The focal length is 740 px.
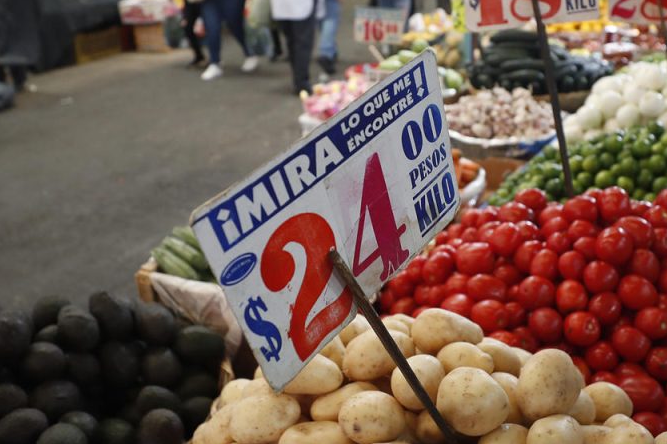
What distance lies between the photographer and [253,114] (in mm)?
7997

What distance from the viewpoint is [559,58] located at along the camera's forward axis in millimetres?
5084

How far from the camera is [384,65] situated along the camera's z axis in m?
5.54

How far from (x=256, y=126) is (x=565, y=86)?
3.58 m

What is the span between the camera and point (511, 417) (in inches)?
50.5

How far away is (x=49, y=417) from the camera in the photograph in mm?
1857

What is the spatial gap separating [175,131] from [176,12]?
17.2ft

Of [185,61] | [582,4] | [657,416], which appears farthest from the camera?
[185,61]

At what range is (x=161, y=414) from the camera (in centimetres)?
186

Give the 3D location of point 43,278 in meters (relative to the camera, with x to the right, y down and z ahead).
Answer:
(-1.75, 0.33, 4.67)

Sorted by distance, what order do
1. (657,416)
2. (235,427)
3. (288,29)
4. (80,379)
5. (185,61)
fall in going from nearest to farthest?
(235,427), (657,416), (80,379), (288,29), (185,61)

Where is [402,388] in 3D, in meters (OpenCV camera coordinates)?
(0.12, 0.28, 1.29)

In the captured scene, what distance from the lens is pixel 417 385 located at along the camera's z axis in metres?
1.21

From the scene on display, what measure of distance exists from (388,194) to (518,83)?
13.0 feet

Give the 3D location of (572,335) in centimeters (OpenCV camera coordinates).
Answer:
(57, 27, 175)

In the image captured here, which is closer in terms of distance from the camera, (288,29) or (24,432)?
(24,432)

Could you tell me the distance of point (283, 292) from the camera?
1.09m

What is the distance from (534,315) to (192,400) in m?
0.91

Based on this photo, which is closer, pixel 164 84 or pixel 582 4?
pixel 582 4

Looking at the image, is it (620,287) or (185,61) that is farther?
(185,61)

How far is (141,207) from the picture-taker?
570 cm

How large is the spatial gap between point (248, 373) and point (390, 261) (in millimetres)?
1338

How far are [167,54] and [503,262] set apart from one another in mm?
10518
